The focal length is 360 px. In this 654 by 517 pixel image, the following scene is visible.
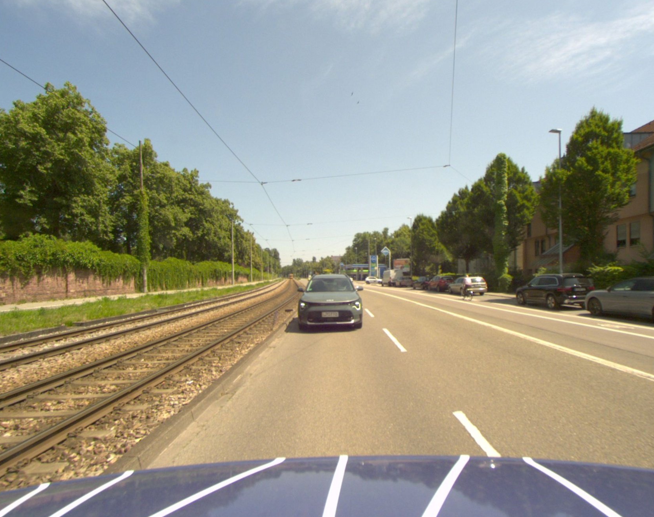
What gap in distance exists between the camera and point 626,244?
22.2m

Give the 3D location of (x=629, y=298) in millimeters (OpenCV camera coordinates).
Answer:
(10604, 1410, 11906)

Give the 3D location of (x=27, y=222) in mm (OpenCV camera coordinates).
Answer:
(-25015, -2906, 31608)

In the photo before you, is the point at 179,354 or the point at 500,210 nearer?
the point at 179,354

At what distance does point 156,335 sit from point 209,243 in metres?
44.2

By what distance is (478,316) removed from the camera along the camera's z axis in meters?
13.5

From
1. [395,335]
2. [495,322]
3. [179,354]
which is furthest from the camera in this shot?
[495,322]

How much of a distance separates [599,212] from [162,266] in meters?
33.5

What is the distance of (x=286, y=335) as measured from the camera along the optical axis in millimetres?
10116

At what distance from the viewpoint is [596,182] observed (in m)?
19.2

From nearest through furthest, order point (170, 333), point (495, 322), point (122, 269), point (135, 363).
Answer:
1. point (135, 363)
2. point (170, 333)
3. point (495, 322)
4. point (122, 269)

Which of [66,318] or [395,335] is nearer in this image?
[395,335]

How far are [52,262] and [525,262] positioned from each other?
126 ft

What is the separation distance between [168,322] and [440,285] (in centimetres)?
2566

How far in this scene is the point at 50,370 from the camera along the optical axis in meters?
6.73

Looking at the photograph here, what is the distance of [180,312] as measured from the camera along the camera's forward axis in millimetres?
16869

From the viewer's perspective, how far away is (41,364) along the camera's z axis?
7.02 meters

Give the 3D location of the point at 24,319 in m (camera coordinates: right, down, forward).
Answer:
(-9.69, 2.02, 11.97)

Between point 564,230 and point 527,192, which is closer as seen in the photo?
point 564,230

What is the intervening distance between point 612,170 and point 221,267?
43029 millimetres

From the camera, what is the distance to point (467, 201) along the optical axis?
32494 millimetres

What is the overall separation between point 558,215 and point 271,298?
65.9 feet

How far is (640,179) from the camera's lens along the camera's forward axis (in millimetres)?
21041
